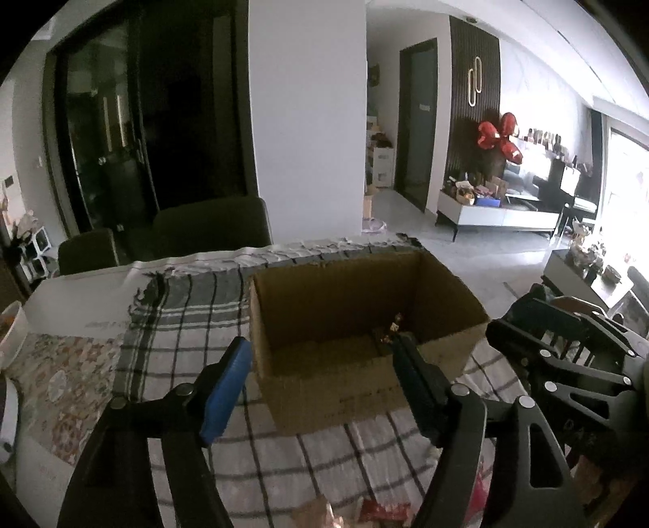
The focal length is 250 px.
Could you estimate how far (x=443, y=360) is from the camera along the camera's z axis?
0.216 meters

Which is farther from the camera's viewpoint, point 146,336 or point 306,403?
point 146,336

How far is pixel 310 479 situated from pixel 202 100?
162.2 cm

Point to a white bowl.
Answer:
(12, 328)

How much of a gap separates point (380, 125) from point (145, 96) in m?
3.348

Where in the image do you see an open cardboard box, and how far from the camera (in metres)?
(308, 301), 0.316 metres

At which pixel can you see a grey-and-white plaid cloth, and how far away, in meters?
(182,325), 0.407 meters

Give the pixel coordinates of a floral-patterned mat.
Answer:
(69,377)

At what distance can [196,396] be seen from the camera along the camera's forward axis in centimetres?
7.6

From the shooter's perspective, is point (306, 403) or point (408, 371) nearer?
point (408, 371)

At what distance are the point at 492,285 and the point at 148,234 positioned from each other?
253.2 centimetres

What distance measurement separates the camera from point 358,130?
45.33 inches

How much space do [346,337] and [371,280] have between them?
11.0cm

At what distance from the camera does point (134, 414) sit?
0.062 metres

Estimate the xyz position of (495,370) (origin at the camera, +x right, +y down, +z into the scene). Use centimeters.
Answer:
(28.0, 15.1, 30.9)

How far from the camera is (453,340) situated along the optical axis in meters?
0.198

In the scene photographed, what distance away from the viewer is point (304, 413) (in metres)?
0.217

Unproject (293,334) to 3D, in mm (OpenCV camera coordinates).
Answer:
(-41, 82, 347)

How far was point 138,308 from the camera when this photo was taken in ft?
1.422

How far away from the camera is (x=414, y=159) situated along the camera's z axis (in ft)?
9.035

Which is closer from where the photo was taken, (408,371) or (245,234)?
(408,371)
